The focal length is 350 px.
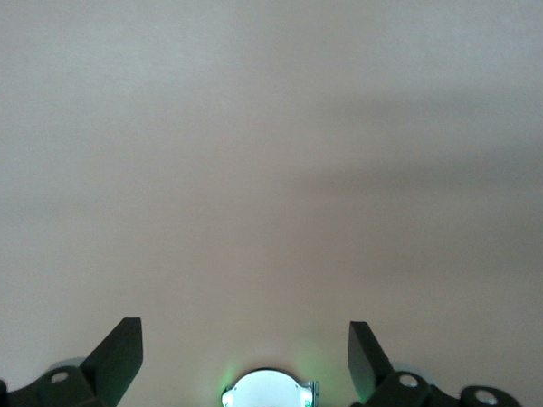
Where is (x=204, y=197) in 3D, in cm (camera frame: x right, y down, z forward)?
(-11.1, -1.0, 58.7)

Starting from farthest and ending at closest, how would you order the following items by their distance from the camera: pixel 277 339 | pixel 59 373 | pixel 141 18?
pixel 277 339 → pixel 141 18 → pixel 59 373

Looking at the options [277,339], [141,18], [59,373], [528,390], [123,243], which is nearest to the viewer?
[59,373]

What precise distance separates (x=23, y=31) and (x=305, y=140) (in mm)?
439

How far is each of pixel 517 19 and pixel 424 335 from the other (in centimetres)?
55.6

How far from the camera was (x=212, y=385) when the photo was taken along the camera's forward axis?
2.397ft

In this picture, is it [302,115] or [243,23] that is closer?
[243,23]

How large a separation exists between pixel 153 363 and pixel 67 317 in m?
0.190

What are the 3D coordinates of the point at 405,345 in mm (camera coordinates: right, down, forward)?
(269, 285, 698)

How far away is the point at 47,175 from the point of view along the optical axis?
0.572 m

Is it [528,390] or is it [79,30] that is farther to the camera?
[528,390]

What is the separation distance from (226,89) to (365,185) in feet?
0.885

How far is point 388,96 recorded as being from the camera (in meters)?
0.532

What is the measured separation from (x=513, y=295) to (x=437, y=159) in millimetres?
322

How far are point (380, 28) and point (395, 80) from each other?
3.02 inches

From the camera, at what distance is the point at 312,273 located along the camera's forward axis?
0.638 metres

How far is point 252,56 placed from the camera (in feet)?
1.680

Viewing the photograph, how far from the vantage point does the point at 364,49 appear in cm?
51.0

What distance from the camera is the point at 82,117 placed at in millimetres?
540

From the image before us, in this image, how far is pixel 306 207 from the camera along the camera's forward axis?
0.595 metres

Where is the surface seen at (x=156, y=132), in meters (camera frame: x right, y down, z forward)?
(-0.181, -0.112, 0.549)

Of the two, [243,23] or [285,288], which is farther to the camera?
[285,288]

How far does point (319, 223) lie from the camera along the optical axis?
60.5cm
